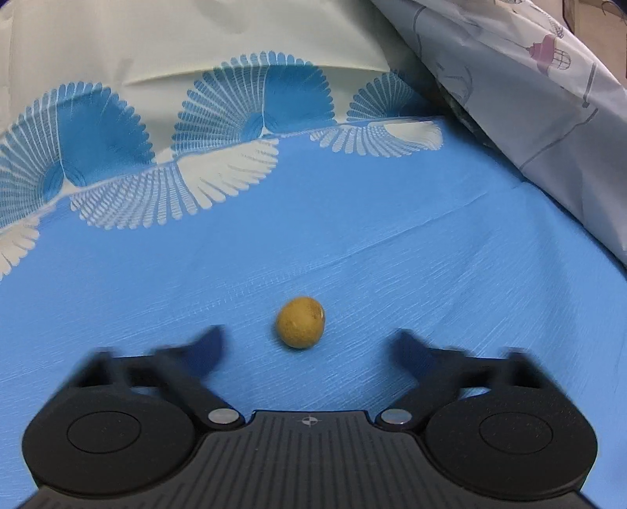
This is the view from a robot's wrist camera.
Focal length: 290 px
Camera-to-pale printed sheet at pixel (528, 78) range, in millimeters? Digits only.
Answer:
265
What depth would a depth sensor at the camera report for pixel (281, 275), in millimeters? Digits only.
Answer:
186
So how far is pixel (196, 26) from the small yellow-brown round fruit at pixel (300, 322), in millimeters? Digits only.
Answer:
402
Looking at this photo, what's the depth of the small yellow-brown round fruit at pixel (300, 322), in millimeters? Digits only.
Answer:
139
Say how far pixel (446, 188) is from the pale printed sheet at pixel (528, 78). In millimeters, please. Digits only.
Answer:
246
What distance is there between pixel (291, 405) and pixel (415, 188), in millimeters? Digits only.
Answer:
235
